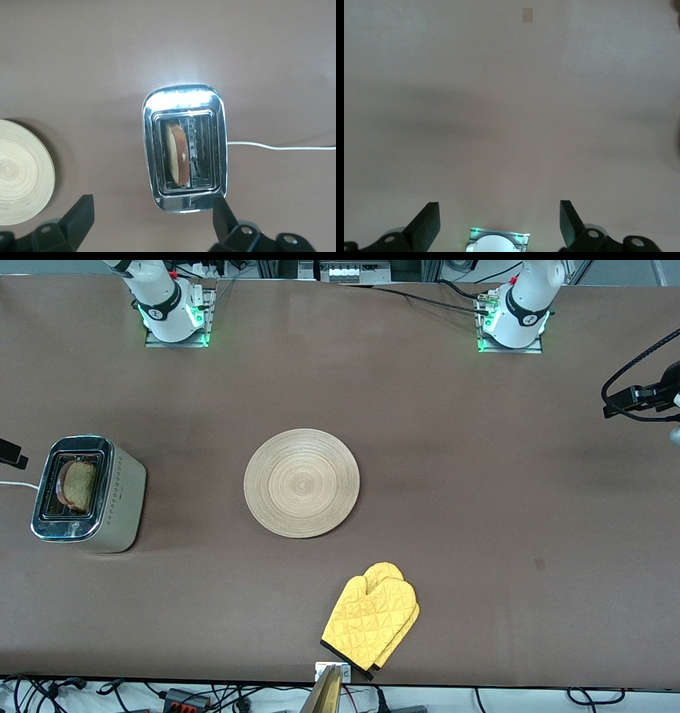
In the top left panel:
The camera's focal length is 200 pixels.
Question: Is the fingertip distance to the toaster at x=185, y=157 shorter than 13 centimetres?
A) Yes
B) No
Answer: B)

